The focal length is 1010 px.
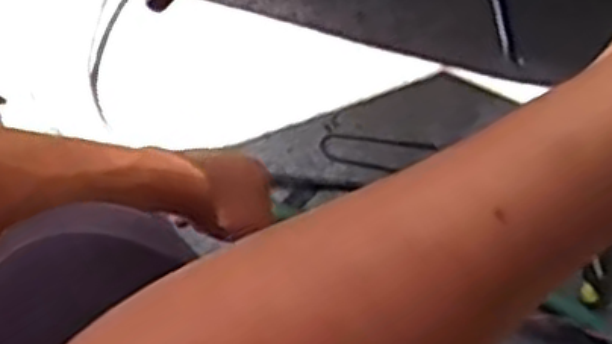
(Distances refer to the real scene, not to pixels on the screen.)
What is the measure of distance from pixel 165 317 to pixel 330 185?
0.657 m

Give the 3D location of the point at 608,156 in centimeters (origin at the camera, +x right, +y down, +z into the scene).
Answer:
(9.7, -0.5, 33.7)

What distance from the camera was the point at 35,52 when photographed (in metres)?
0.975

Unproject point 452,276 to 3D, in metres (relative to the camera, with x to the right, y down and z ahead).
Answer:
(0.044, 0.031, 0.317)

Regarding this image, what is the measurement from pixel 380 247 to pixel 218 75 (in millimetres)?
707

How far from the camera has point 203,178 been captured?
693mm

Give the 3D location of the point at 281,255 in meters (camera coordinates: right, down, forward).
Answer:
(-0.008, 0.026, 0.316)

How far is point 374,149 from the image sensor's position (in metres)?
0.969

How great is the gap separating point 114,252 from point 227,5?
0.657m

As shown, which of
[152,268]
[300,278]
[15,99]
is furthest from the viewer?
[15,99]

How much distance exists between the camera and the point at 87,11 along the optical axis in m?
0.989

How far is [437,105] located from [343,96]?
0.093 meters

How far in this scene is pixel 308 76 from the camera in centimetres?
101.1

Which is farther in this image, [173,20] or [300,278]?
[173,20]

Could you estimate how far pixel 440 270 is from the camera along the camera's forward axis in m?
0.316

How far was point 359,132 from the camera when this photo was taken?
99.5 centimetres

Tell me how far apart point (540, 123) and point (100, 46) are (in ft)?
2.308

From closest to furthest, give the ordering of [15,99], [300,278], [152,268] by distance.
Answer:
[300,278] < [152,268] < [15,99]

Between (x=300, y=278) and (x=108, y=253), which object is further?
(x=108, y=253)

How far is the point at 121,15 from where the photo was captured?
3.227ft

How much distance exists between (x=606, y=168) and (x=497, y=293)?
55 mm

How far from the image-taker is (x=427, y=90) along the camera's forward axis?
40.37 inches
